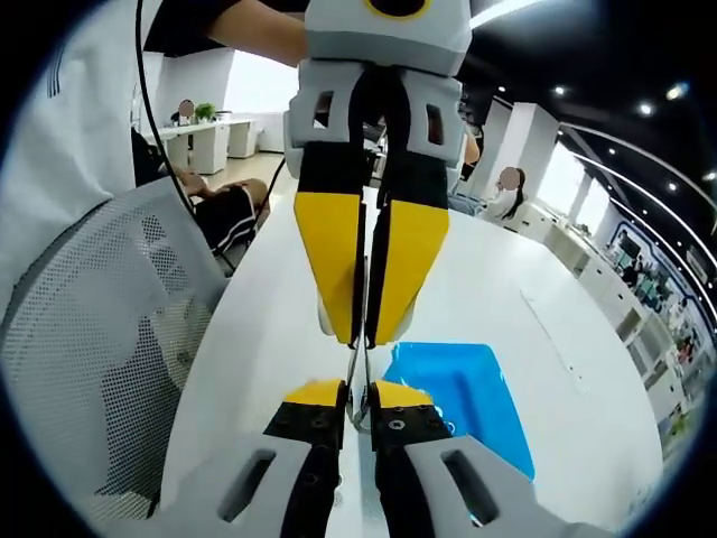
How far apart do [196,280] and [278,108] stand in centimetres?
453.4

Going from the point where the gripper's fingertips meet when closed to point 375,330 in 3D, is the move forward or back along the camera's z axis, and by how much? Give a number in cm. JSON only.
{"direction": "back", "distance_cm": 5.1}

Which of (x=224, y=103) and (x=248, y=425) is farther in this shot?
(x=224, y=103)

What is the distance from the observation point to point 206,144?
230.7cm

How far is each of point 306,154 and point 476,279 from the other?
46.0 centimetres

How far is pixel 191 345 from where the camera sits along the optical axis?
21.9 cm

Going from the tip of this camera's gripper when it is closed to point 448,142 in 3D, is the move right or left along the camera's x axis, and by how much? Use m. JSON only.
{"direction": "right", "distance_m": 0.031}

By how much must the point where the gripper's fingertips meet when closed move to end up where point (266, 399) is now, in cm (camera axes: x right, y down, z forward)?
(-9.0, 5.2, 5.7)

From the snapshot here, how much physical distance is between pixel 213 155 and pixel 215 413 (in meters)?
3.398

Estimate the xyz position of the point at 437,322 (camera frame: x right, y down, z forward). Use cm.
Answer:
(11.1, 6.8, 32.3)

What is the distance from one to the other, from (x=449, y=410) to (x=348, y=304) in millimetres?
219

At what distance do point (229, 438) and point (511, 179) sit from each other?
2328 mm

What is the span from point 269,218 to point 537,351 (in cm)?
56.7

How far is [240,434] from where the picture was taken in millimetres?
148

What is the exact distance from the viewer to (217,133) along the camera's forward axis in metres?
2.305

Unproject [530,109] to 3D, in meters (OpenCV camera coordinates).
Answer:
(2.897, -2.819, 2.478)

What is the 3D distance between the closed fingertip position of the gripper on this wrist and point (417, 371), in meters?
0.131

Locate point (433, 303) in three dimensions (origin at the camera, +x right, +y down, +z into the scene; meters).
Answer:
(0.113, 0.044, 0.354)

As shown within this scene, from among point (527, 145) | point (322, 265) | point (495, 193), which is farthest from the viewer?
point (527, 145)

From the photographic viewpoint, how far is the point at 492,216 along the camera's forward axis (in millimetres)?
1844

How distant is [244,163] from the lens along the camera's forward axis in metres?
3.160

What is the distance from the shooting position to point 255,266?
0.322 meters

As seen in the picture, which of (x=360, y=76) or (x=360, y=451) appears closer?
(x=360, y=76)

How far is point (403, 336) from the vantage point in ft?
0.943

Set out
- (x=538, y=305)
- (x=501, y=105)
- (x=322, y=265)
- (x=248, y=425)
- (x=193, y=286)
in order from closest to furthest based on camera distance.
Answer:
(x=322, y=265) → (x=248, y=425) → (x=193, y=286) → (x=538, y=305) → (x=501, y=105)

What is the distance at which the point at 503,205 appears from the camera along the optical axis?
175.5cm

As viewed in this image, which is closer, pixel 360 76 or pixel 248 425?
pixel 360 76
